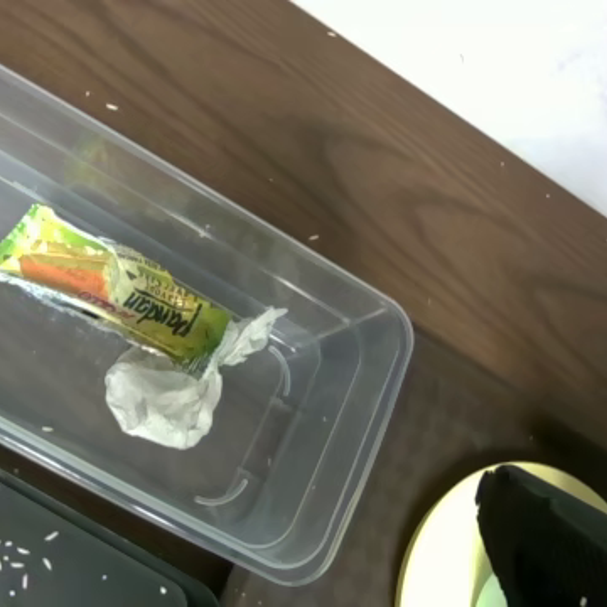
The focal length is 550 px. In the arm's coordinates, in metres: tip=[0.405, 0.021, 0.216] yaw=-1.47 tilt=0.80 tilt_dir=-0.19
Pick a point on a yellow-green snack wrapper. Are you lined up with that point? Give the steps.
Yellow-green snack wrapper: pixel (96, 275)
Where the gripper would land if lowered vertically: (116, 482)
Gap right in the picture: about -0.017 m
Gap up in the picture: about 0.108 m
Picture right, in the arm's axes = (cos(yaw), sin(yaw)) = (cos(-1.47), sin(-1.47)) = (0.101, -0.995)
Picture up, in the arm's axes = (-sin(yaw), cos(yaw)) = (0.995, 0.101)
Move = gap right * picture right + gap up * picture up = -0.017 * (0.101, -0.995) + 0.108 * (0.995, 0.101) = (0.106, 0.028) m
Goal = tip + move = (0.405, 0.021) + (0.106, 0.028) = (0.511, 0.049) m
Distance to move = sqrt(0.106^2 + 0.028^2) = 0.110 m
Lined up (within 0.02 m)? 0.110 >= 0.02, so no
